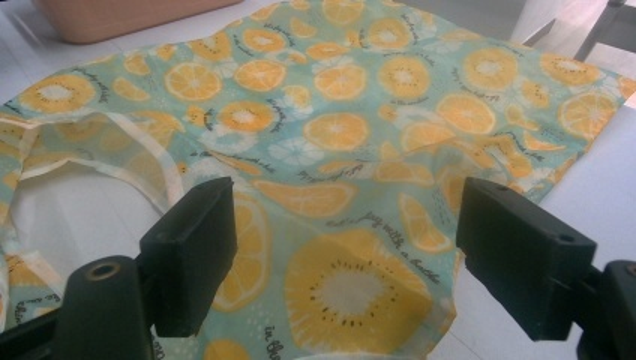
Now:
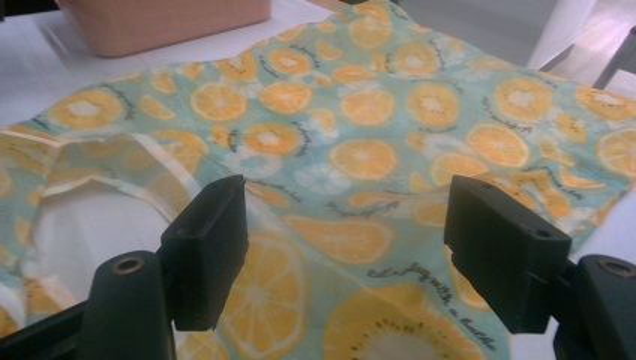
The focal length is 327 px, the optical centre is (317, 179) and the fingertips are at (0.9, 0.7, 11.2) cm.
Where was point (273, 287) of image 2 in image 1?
[240, 241]
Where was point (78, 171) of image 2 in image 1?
[55, 155]
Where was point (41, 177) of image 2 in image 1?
[17, 161]
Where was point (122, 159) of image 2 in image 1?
[99, 141]
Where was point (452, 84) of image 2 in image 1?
[423, 57]
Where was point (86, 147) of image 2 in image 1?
[61, 132]
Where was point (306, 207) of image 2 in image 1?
[278, 176]
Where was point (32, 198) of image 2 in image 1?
[9, 181]
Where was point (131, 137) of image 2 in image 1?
[105, 117]
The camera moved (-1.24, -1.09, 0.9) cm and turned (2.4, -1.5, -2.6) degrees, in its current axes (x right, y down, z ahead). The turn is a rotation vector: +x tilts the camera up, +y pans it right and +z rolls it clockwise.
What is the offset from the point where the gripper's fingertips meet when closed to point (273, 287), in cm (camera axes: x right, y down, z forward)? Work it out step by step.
Match in image 1: (240, 241)
Lens distortion: small
With the camera's turn undone = (240, 241) rotated by (-2.4, 1.5, 2.6) degrees = (245, 252)
Shift in y = 252 - 287 = -35 px
Pixels from centre = 252 - 179 = 73 px
Depth = (focal length · move down - pixels from centre · move ahead) / shift = (327 · (-1.09) - 73 · 0.9) / (-35) = (-356.43 - 65.7) / (-35) = -422.13 / (-35) = 12.1 cm
Right of the camera = (x - centre x) · depth / focal length = (273 - 317) · 12.1 / 327 = -1.6 cm
Down from the camera = (y - centre y) · depth / focal length = (287 - 179) · 12.1 / 327 = 4.0 cm
Offset = (right, down, depth) - fingertips = (-1.6, 4.0, 12.1) - (0.9, 0.7, 11.2) = (-2.5, 3.3, 0.9) cm
Is that point where the fingertips would close? no
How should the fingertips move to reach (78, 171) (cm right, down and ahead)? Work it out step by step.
Match in image 1: (55, 155)
Lens distortion: small, but the point shifts too little to triangulate reliably
Depth ≈ 21.8 cm
Right of the camera ≈ -16.1 cm
Down from the camera ≈ -0.5 cm
Offset = (right, down, depth) - fingertips = (-16.1, -0.5, 21.8) - (0.9, 0.7, 11.2) = (-17.0, -1.2, 10.6) cm
Is that point where the fingertips would close? no
